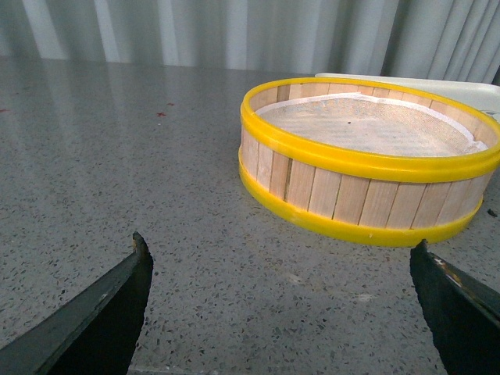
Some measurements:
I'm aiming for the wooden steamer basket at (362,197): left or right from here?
right
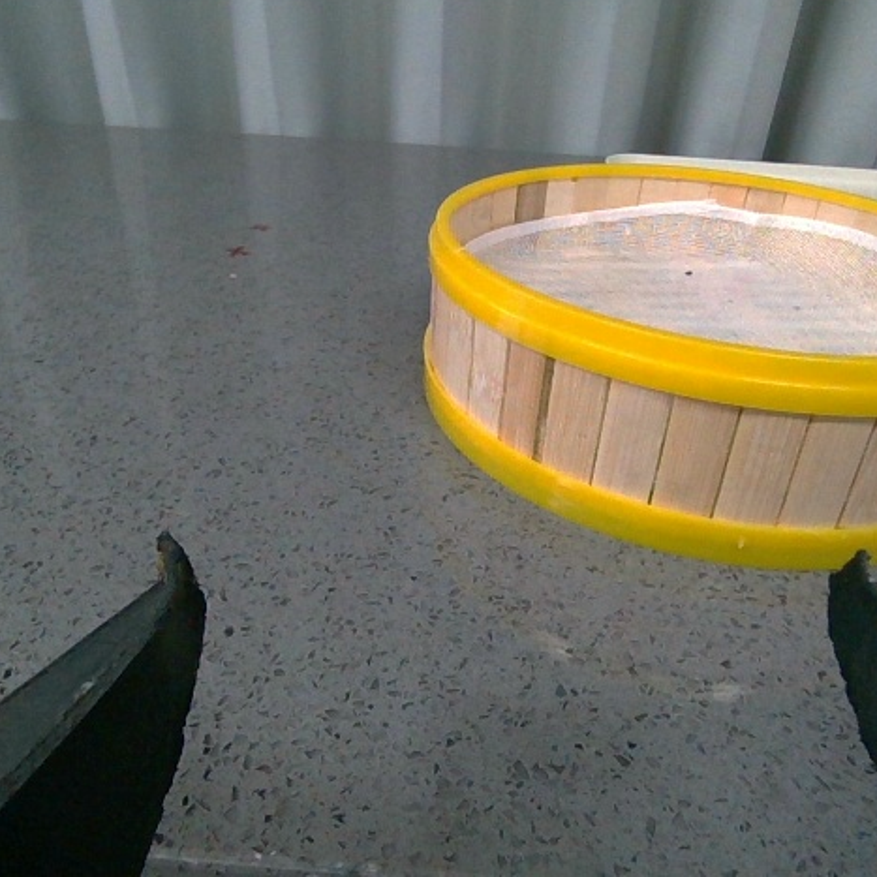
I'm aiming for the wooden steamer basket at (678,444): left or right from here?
right
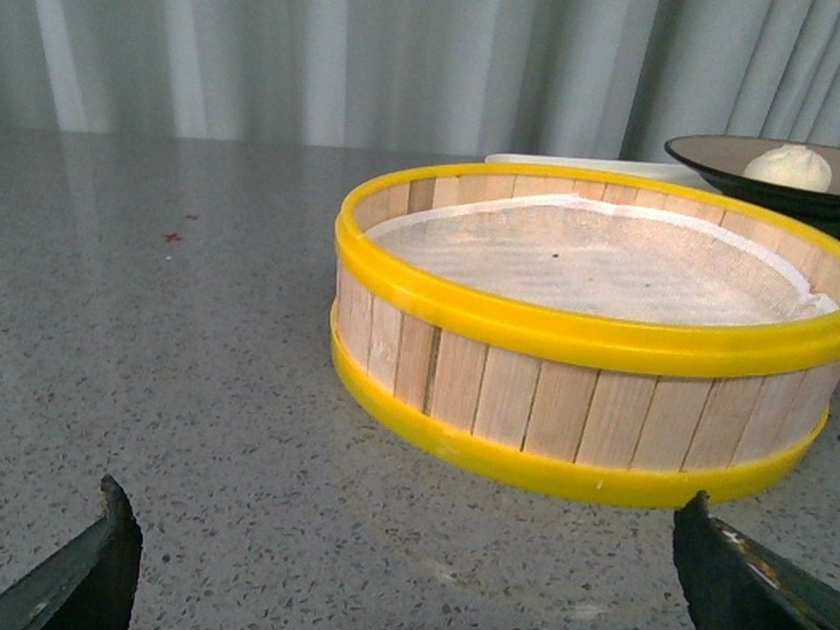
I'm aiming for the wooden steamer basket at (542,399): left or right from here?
right
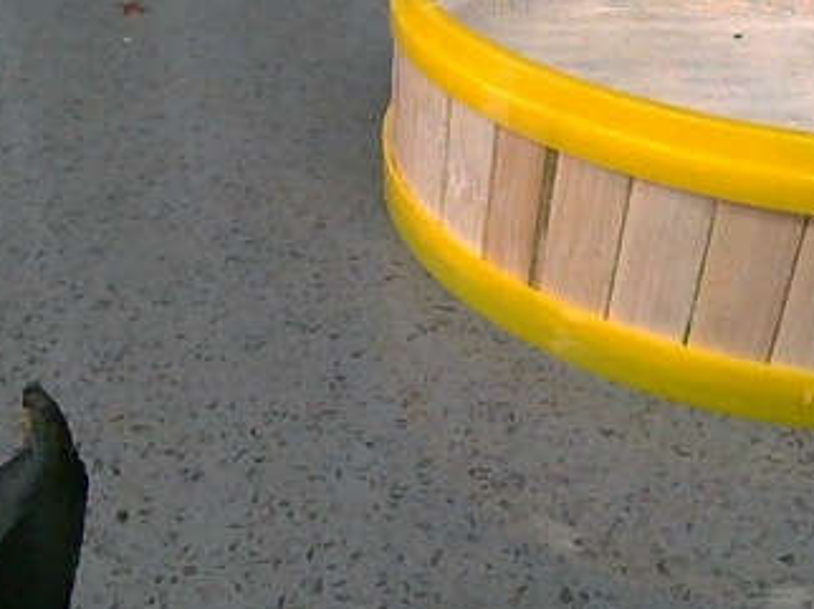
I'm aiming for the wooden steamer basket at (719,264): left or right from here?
right
